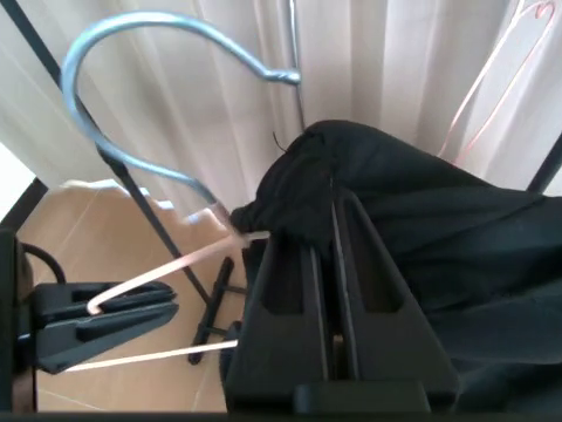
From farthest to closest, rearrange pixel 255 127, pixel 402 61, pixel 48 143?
pixel 48 143 → pixel 255 127 → pixel 402 61

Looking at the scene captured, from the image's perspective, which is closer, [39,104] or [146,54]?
[146,54]

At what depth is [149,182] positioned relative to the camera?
1458 millimetres

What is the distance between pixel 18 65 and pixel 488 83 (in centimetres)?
126.5

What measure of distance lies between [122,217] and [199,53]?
108.4cm

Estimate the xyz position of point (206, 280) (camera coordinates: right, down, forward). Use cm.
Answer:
(-29.1, 27.4, 149.4)

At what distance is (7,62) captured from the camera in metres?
1.110

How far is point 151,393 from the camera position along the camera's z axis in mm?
1247

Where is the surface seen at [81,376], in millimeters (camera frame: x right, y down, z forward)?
(-688, 572, 1301)

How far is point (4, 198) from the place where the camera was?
5.568 feet

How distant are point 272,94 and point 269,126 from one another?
0.113m

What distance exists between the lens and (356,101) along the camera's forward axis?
36.21 inches

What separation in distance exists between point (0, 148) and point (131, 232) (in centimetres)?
68.3

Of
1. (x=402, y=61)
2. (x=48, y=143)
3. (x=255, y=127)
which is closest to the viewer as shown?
(x=402, y=61)

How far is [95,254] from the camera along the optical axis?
163.2cm

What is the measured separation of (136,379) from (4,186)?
109.4 centimetres

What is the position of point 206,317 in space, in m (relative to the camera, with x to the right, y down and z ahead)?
(-0.270, 0.387, 1.383)

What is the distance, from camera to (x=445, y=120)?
0.894m

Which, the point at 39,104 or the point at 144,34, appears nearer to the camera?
the point at 144,34

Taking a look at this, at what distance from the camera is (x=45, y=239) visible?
5.626 ft

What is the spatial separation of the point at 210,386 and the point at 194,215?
2.179 feet

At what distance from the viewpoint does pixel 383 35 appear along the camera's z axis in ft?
2.481

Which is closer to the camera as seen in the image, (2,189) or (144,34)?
(144,34)
